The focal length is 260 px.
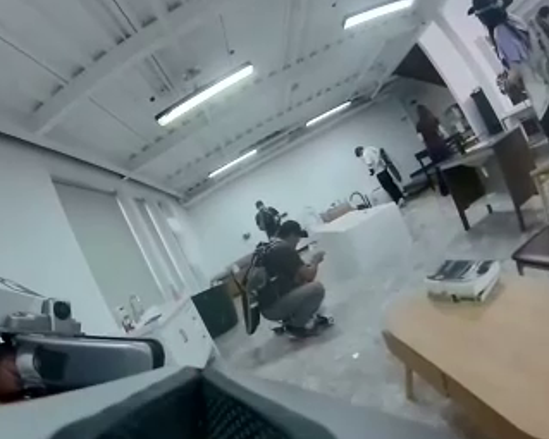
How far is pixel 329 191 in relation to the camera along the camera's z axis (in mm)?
5087

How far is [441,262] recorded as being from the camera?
2.397 meters

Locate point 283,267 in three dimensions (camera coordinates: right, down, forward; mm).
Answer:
(81, 411, 2242)

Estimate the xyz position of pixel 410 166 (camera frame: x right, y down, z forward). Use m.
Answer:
(2.773, -1.080, 5.255)

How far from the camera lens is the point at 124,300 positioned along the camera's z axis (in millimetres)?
2427

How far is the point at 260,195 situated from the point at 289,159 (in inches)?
35.77

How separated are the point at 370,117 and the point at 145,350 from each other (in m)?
5.975

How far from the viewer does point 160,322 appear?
1706 mm

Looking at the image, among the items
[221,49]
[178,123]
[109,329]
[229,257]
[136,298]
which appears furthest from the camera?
[229,257]

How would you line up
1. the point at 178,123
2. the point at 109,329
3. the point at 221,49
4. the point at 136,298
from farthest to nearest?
the point at 178,123
the point at 221,49
the point at 136,298
the point at 109,329

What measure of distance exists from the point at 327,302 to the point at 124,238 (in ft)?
8.859

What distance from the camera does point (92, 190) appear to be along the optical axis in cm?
284.7

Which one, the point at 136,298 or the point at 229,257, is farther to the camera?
the point at 229,257

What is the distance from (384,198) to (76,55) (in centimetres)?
524.6

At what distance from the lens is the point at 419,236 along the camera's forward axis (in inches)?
136.20

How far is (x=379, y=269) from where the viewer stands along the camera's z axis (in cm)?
307.4

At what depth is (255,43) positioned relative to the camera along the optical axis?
9.089ft

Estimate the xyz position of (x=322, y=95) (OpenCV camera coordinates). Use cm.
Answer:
(104.5, -249.2, 519.9)

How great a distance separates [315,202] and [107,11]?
4327mm

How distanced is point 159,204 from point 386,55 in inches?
211.95

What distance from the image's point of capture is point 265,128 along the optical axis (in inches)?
197.93

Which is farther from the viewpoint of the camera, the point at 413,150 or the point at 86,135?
the point at 413,150

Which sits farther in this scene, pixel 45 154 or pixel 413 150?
pixel 413 150
